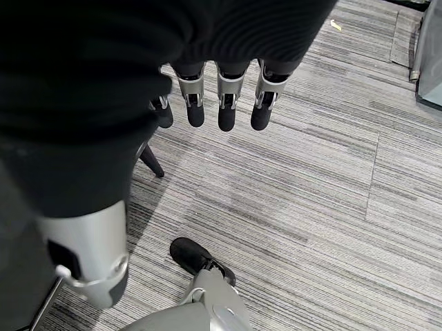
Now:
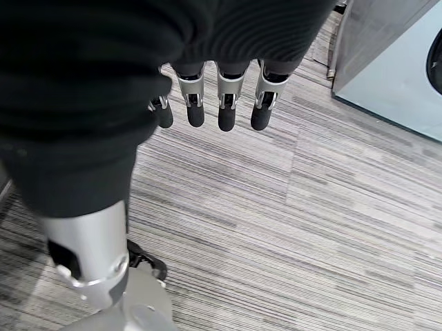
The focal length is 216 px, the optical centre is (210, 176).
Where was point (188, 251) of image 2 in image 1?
[256, 262]
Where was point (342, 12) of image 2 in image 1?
[422, 10]
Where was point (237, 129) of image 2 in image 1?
[305, 138]
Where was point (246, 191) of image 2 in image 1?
[318, 203]
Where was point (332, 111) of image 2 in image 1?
[419, 116]
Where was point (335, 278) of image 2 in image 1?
[427, 309]
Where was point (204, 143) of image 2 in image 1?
[271, 152]
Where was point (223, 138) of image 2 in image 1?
[290, 147]
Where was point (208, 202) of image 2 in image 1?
[276, 213]
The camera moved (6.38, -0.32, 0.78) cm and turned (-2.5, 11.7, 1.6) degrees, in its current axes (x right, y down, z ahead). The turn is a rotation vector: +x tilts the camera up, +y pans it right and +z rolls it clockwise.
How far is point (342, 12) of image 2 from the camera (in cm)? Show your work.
In image 1: (422, 10)
Lens distortion: too large to triangulate
Depth ≈ 96.6 cm
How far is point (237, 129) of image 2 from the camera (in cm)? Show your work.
In image 1: (305, 138)
Lens distortion: small
Corrected for the turn = (305, 138) rotated by (2.5, -11.7, -1.6) degrees = (256, 129)
Parallax in x = 256 - 237 = 19 px
Pixels from centre = 256 - 210 = 46 px
Depth = (focal length × move right - pixels from centre × move ahead) / parallax = (216 × 6.38 - 46 × 0.78) / 19 = (1378.08 - 35.88) / 19 = 1342.2 / 19 = 70.6 cm
